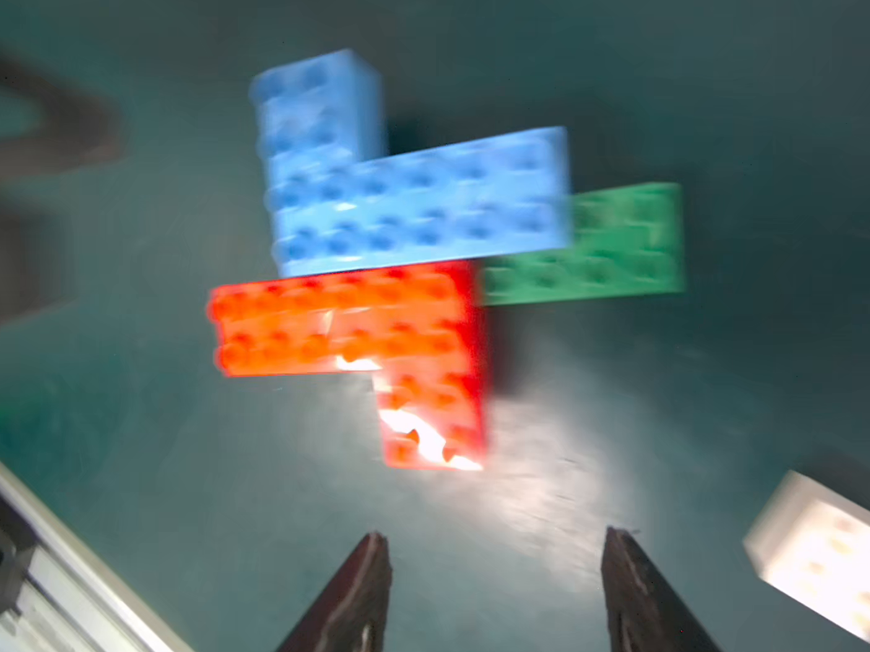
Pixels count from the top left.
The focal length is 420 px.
[request] If the top blue brick at pixel <321, 121> is tapped gently on its right side as the camera sees it, so it shifts a bit, are the green brick at pixel <622, 257> and the top blue brick at pixel <321, 121> closer together or further apart afterwards? Return JSON.
[reply] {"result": "further apart"}
[request] Reading the photo row by row from the top, which of the top blue brick at pixel <321, 121> or the green brick at pixel <622, 257> would you reach first? Return JSON.
[reply] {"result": "the top blue brick"}
[request] If the green brick at pixel <622, 257> slid sideways at a constant speed, which way, right or left, would get it out of the photo sooner? Return JSON.
[reply] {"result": "right"}
